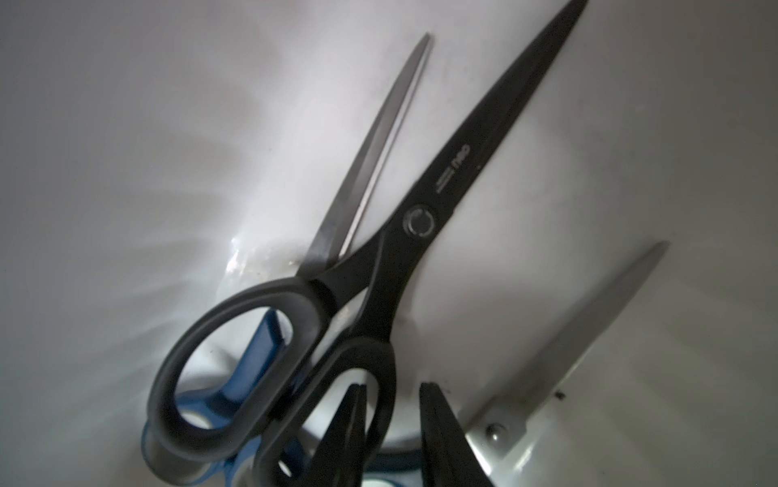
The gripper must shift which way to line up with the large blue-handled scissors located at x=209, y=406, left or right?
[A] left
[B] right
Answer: [A]
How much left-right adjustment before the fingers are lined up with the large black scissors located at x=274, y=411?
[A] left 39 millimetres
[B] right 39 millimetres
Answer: [A]
